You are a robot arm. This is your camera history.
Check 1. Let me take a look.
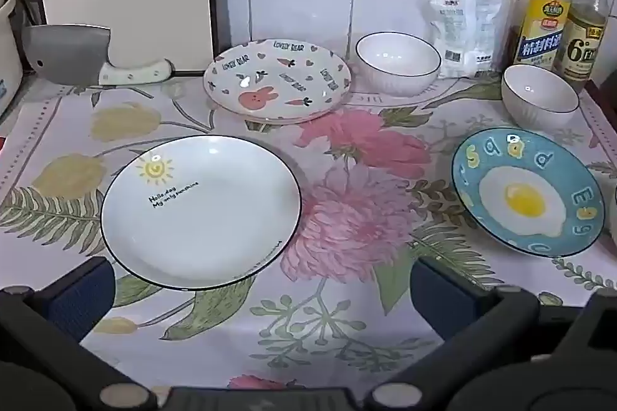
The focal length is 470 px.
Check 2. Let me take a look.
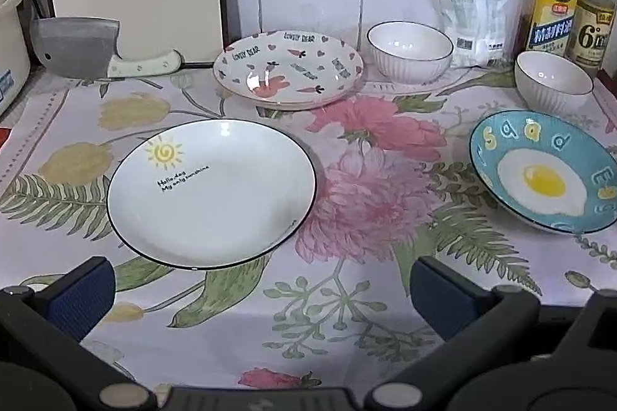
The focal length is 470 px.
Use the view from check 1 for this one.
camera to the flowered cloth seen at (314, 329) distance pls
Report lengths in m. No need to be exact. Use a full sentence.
The flowered cloth seen at (314, 329) sits 0.39 m from the camera.
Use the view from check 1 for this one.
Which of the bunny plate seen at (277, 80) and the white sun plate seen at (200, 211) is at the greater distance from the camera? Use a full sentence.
As for the bunny plate seen at (277, 80) and the white sun plate seen at (200, 211), the farther away is the bunny plate.
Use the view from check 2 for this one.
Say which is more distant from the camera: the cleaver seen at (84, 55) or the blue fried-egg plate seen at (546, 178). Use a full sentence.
Measured from the camera, the farther of the cleaver seen at (84, 55) and the blue fried-egg plate seen at (546, 178) is the cleaver.
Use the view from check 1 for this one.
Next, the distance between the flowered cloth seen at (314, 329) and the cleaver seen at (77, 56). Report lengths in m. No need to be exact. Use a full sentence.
The cleaver seen at (77, 56) lies at a distance from the flowered cloth seen at (314, 329) of about 0.52 m.
